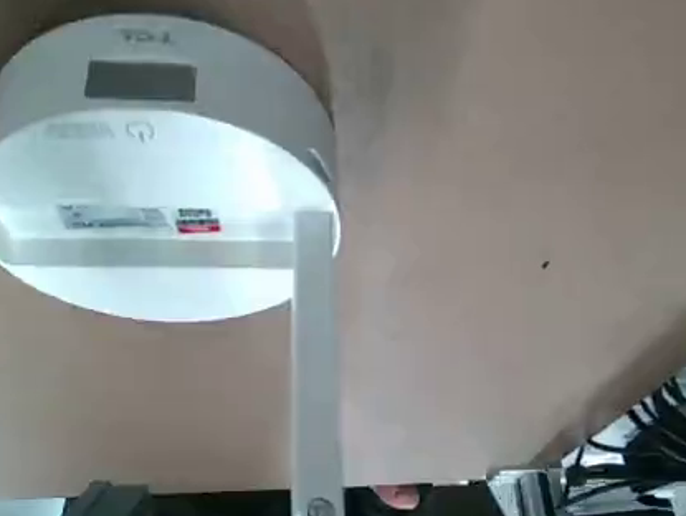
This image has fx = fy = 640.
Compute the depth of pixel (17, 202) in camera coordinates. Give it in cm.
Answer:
19.2
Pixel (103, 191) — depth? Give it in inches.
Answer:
7.4
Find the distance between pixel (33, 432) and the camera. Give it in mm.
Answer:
466
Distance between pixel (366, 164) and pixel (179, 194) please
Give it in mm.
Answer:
77
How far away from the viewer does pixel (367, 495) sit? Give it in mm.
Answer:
879
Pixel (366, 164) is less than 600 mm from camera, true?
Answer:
yes
